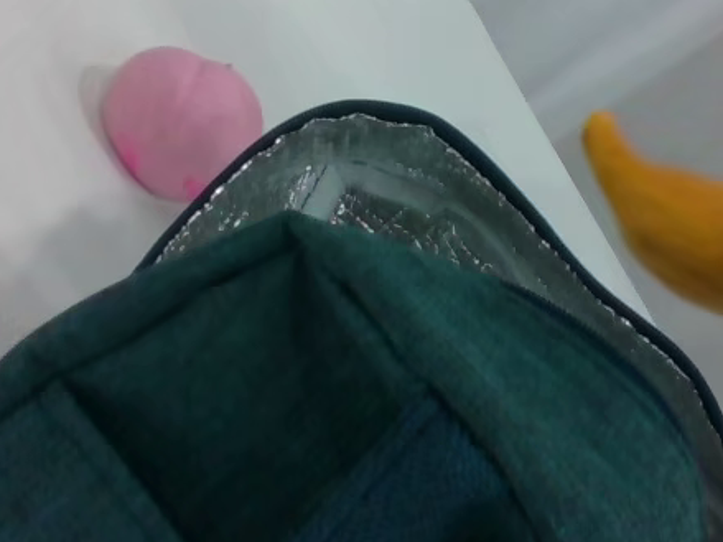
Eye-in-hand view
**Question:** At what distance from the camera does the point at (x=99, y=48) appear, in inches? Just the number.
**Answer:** 17.1

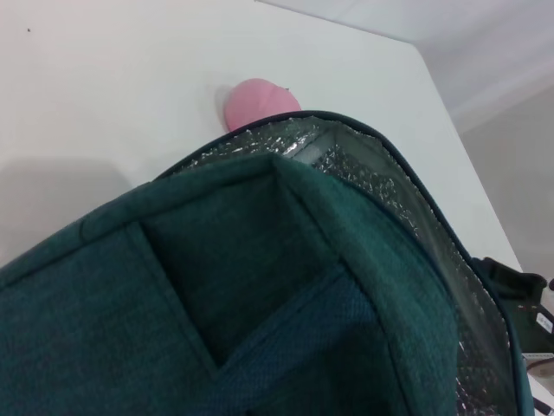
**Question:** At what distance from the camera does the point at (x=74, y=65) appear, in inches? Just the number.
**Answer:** 14.2

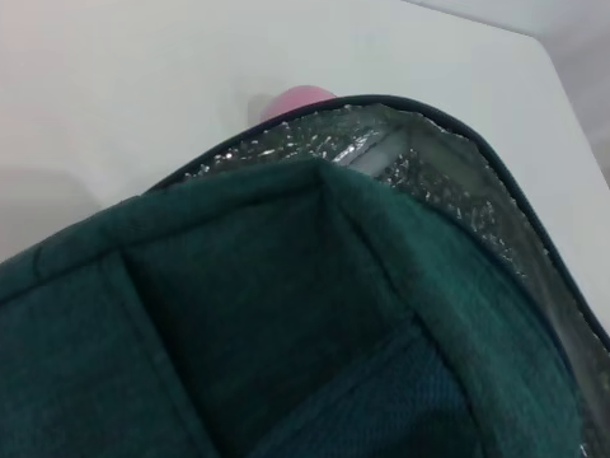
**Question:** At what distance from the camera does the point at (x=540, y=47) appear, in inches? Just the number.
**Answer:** 33.4

